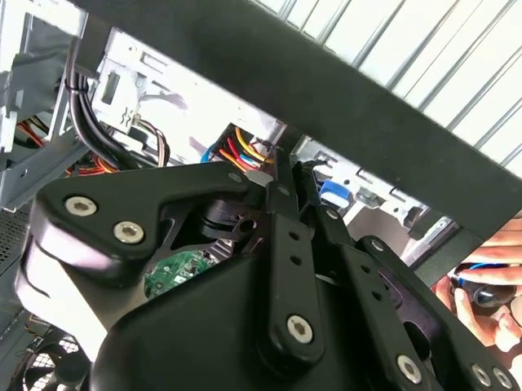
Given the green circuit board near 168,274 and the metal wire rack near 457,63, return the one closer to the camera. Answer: The closer one is the metal wire rack.
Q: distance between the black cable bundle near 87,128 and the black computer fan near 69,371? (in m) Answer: roughly 0.294 meters
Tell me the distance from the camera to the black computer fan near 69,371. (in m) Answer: 0.347 meters, roughly.
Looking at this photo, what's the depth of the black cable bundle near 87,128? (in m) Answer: I'd say 0.201 meters.
